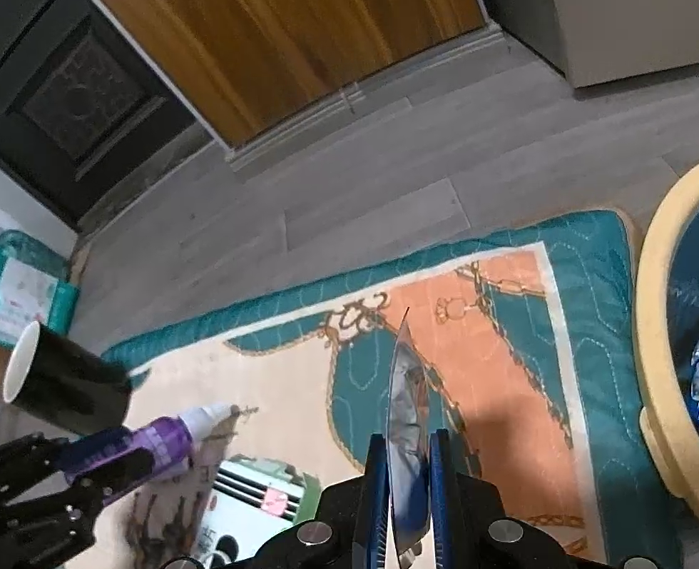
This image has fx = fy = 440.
Q1. Distance of the surface at (466,61) from the lens? No need to be exact.
A1. 81 cm

Q2. Distance of the surface at (531,262) from the lens? No need to be exact.
A2. 24 cm

Q3. Distance of the surface at (277,522) from the lens? No need to be exact.
A3. 22 cm

Q4. Distance of the surface at (367,98) from the lens? No need to be exact.
A4. 87 cm

Q5. Distance of the surface at (167,175) from the lens? No need to be exact.
A5. 131 cm

Q6. Distance of the surface at (697,302) from the lens? No need to be exact.
A6. 27 cm

Q7. What is the distance between the camera and the surface at (276,454)? No need to be exact.
A7. 27 cm

